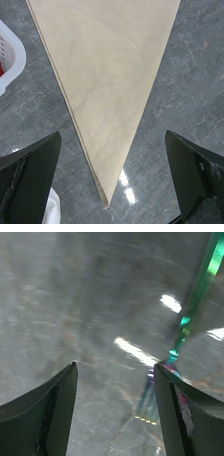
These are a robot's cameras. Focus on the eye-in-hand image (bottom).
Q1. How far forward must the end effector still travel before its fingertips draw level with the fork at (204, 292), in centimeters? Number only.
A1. 2.5

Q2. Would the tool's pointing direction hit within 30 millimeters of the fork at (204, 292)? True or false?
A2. False

